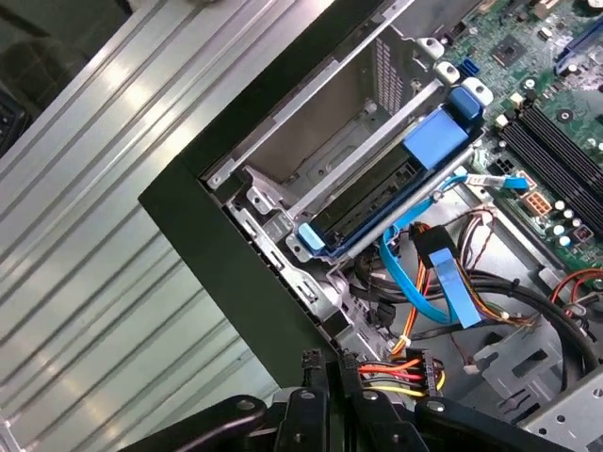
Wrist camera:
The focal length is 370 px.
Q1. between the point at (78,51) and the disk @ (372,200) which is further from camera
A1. The point at (78,51)

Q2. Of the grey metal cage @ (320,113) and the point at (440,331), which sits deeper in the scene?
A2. The point at (440,331)

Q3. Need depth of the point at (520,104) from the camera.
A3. Roughly 29.7 centimeters

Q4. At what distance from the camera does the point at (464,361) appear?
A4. Roughly 32.6 centimeters

